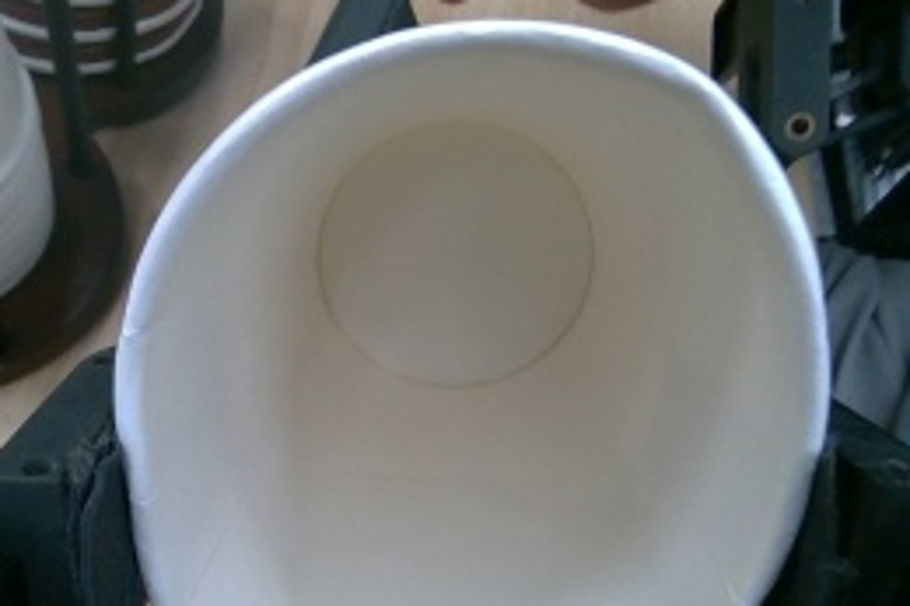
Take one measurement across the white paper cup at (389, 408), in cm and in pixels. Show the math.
Physical size ≈ 6.8 cm
Endpoints: (117, 408), (824, 408)
Size in pixels = 824 - 117 = 707 px
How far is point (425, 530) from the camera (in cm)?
10.3
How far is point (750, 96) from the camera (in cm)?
14.8
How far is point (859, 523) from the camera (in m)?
0.07
